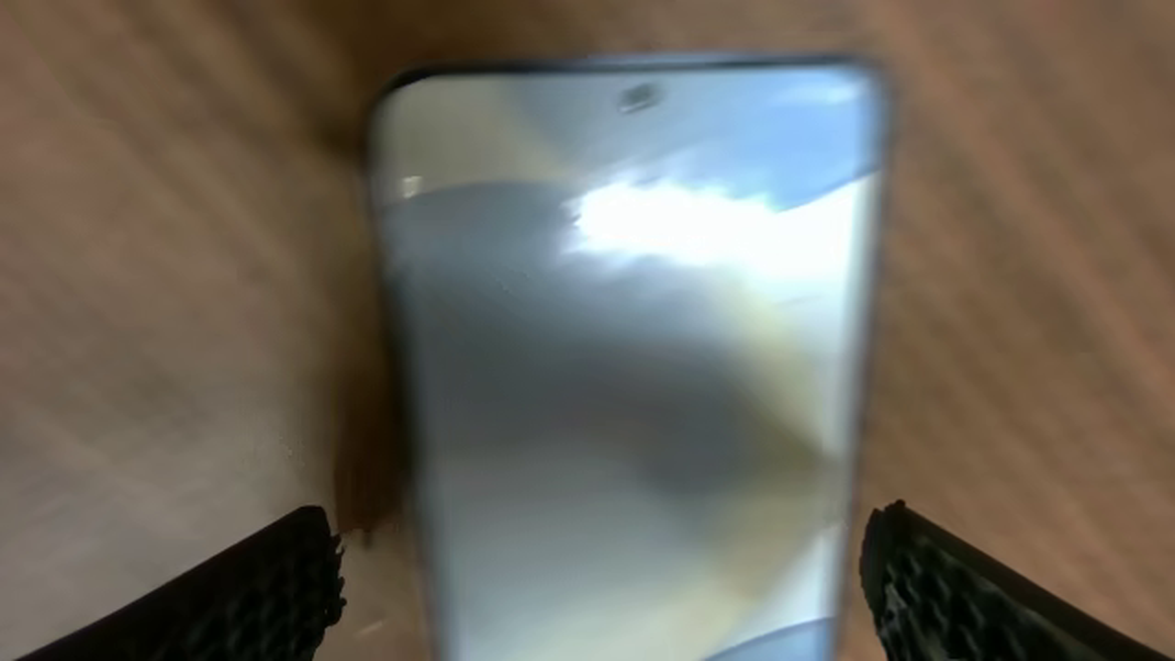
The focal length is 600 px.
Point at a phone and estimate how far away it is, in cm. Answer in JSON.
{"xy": [626, 201], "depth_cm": 9.4}
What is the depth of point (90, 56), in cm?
7.9
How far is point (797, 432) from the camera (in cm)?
11.1
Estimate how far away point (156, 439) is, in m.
0.094
